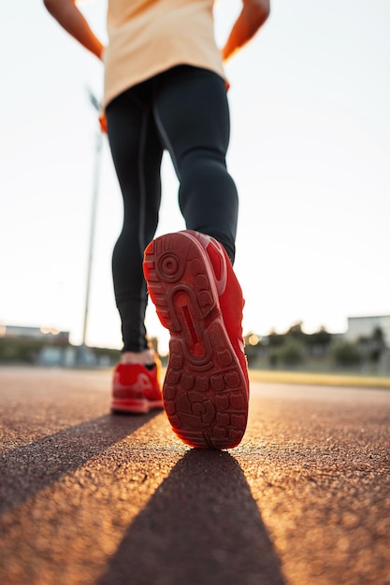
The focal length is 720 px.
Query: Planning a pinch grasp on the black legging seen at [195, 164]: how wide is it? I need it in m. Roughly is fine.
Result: 0.3
